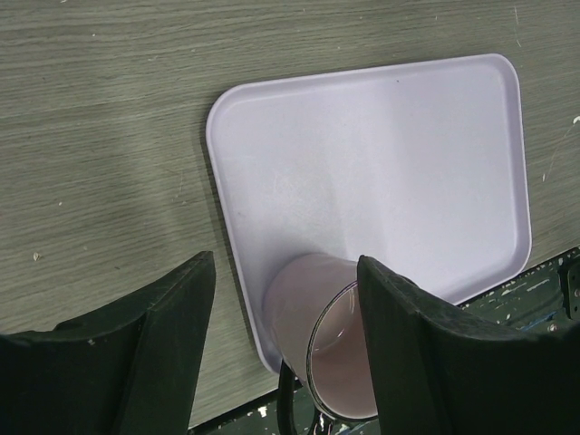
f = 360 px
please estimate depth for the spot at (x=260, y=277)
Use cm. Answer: Maybe 26cm.
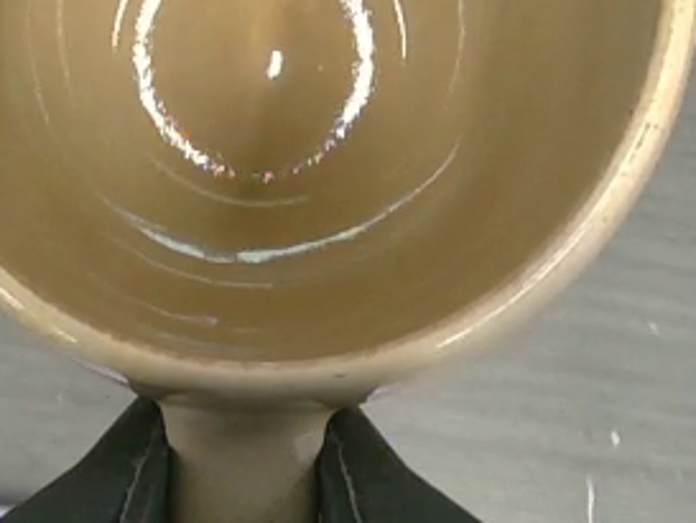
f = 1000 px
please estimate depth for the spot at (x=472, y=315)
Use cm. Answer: Maybe 11cm.
